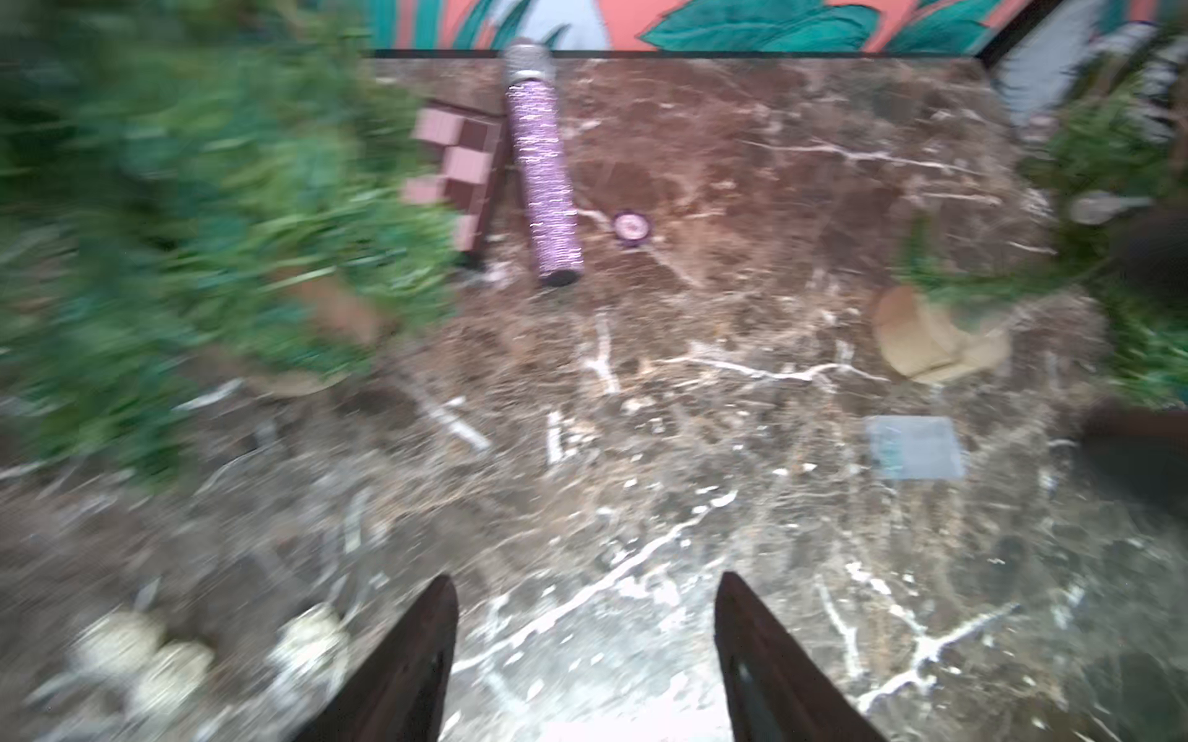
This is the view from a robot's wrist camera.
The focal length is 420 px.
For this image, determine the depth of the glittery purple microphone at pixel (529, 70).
0.394 m.
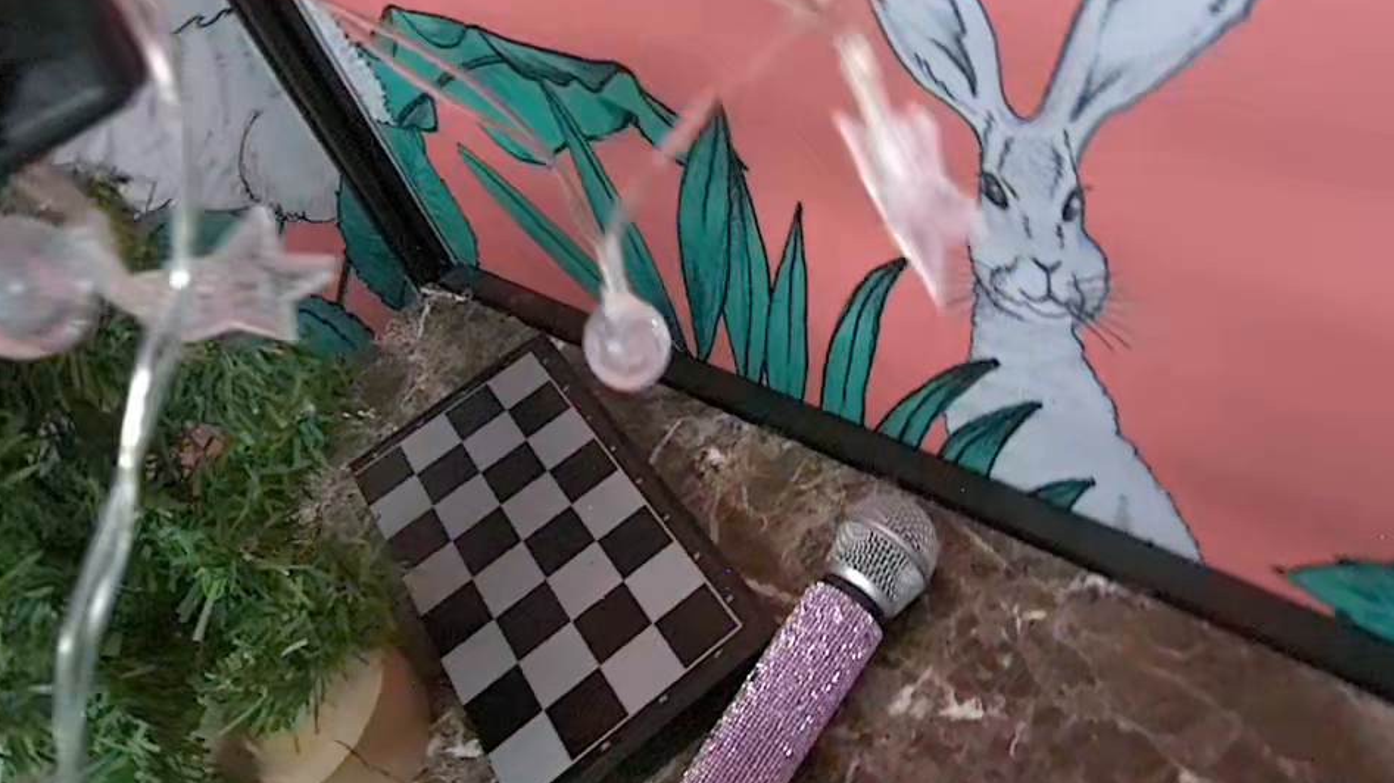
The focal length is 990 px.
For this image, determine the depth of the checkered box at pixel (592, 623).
0.494 m.
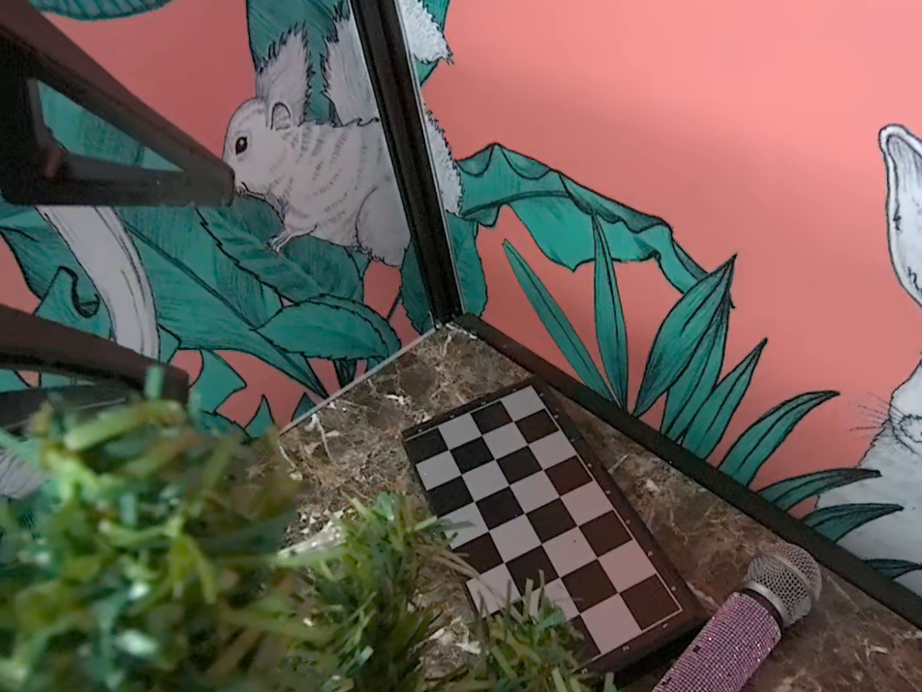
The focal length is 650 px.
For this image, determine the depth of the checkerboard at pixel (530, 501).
0.531 m.
